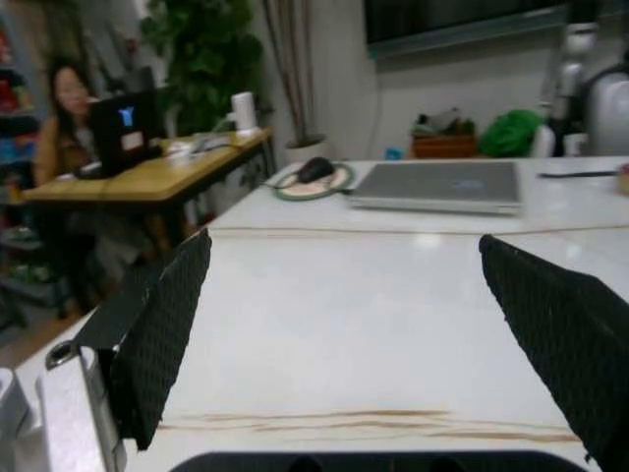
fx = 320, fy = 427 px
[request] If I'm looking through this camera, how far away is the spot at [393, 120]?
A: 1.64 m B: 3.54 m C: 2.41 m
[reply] C
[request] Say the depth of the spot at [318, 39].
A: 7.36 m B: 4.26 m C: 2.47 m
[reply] C
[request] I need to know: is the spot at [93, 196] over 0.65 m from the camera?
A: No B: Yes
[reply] B
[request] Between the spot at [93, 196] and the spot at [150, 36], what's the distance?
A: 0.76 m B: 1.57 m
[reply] B
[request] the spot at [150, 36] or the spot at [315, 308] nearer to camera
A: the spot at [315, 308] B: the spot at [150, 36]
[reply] A
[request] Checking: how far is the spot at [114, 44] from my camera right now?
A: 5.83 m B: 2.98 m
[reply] B
